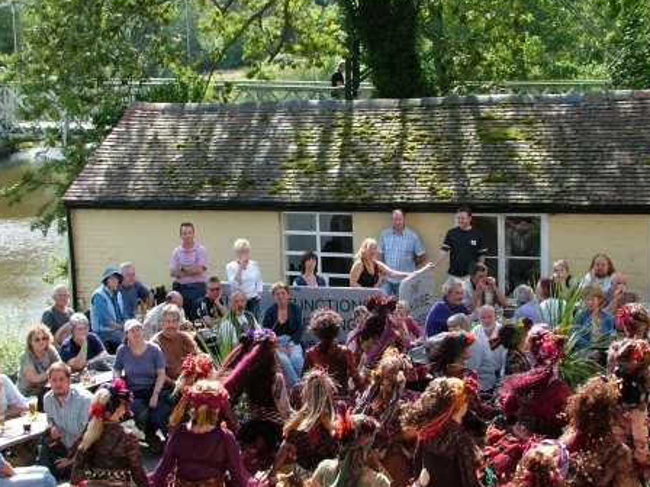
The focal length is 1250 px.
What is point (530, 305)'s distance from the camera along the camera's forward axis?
11993mm

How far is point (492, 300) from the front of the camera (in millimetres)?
13230

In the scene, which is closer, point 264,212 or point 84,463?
point 84,463

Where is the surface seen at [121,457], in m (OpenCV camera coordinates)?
(-1.31, 1.38, 8.13)

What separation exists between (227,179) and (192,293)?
9.10 feet

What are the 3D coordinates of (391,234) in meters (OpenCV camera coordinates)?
(0.79, -0.11, 14.98)

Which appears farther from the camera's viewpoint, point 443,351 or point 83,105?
point 83,105

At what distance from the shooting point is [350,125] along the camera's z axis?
1754 centimetres

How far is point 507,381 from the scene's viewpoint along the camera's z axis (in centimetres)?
900

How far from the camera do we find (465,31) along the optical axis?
23324mm

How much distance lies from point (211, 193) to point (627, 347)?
974 cm

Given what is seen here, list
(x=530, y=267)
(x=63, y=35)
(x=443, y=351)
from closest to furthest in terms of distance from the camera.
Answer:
(x=443, y=351)
(x=530, y=267)
(x=63, y=35)

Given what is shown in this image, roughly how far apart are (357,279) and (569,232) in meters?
3.37

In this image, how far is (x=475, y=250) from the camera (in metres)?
14.4

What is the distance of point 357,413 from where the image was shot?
8.33m

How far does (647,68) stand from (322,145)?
974cm

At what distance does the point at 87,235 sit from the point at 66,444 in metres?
8.10

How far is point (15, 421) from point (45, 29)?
12.9 m

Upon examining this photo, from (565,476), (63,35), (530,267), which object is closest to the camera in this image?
(565,476)

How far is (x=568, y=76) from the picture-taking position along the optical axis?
4047cm

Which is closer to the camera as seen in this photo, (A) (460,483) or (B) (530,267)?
(A) (460,483)

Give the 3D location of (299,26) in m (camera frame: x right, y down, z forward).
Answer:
(-0.58, -4.92, 28.22)

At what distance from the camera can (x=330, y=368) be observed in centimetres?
968
